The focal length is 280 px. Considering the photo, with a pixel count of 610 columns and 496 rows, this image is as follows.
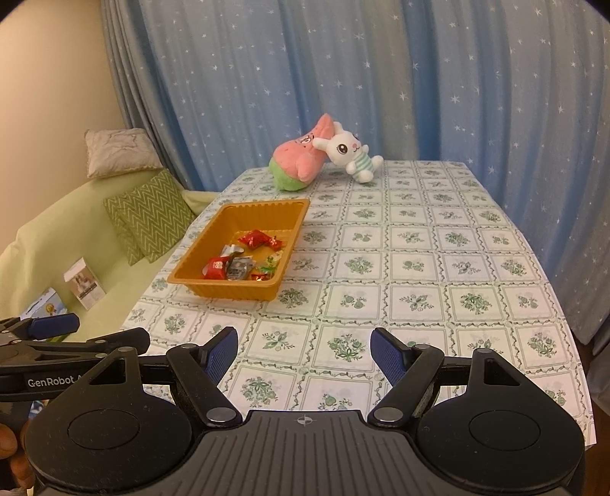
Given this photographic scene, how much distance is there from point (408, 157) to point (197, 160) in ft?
3.731

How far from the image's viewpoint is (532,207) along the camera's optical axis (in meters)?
0.790

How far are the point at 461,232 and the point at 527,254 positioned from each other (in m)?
0.155

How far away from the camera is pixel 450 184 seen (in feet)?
2.303

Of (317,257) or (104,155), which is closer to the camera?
(317,257)

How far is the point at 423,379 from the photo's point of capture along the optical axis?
7.0 centimetres

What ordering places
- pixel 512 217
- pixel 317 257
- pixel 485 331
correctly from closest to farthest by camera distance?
pixel 485 331, pixel 317 257, pixel 512 217

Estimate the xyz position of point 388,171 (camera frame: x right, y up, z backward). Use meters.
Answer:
(0.258, 0.282, -0.817)

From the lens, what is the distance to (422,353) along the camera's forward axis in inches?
3.41

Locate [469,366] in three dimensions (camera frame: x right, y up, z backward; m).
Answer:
(0.054, -0.034, -0.078)

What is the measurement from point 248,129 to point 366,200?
2.524 feet

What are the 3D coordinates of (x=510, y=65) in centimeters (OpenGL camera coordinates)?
(66.3, 63.8, -55.7)

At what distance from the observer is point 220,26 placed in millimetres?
861

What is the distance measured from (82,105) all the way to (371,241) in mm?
1800

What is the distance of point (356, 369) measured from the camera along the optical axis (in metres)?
0.353

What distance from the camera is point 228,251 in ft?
1.922

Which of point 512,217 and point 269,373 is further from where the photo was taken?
point 512,217

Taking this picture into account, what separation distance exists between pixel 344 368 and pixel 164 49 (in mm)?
1623

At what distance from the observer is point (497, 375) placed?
0.069 m

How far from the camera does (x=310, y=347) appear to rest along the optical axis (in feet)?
1.296

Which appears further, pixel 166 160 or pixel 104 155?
pixel 166 160

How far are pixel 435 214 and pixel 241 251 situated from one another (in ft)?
1.444

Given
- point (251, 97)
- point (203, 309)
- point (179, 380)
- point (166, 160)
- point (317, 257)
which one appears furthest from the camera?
point (166, 160)
